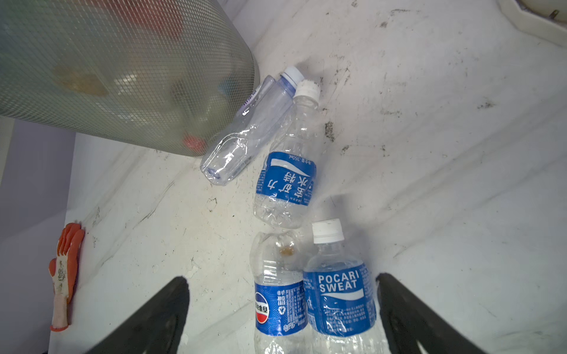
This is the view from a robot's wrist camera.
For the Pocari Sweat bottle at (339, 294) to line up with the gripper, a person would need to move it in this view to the left.
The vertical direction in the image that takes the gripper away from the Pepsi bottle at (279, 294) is up.
